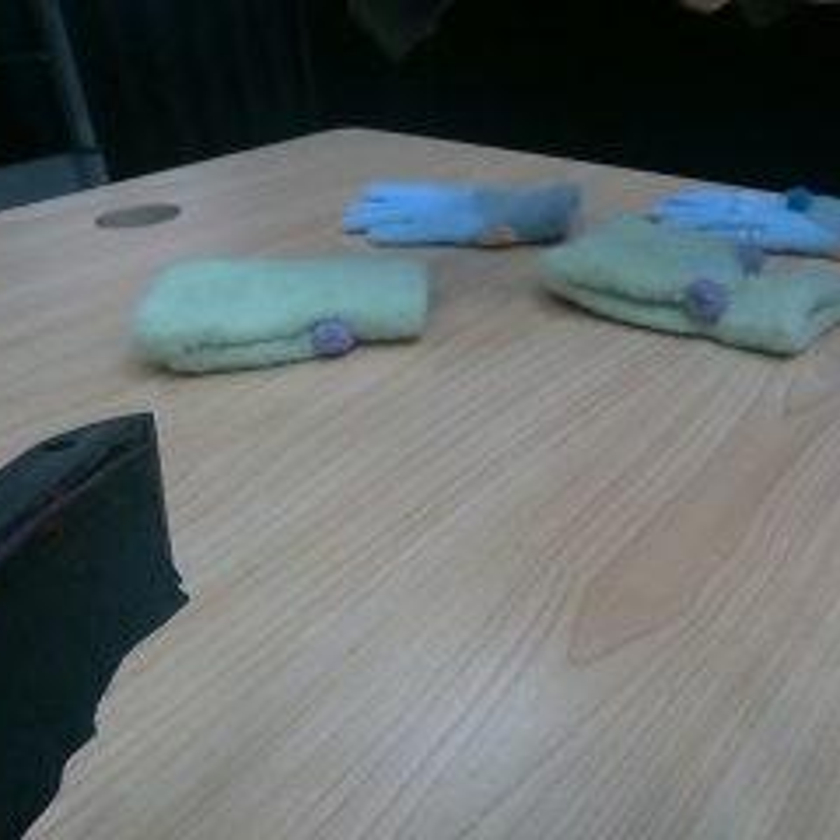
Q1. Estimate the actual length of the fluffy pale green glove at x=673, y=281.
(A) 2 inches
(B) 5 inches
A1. B

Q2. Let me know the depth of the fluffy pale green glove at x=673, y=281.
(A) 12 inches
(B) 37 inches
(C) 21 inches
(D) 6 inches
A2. A

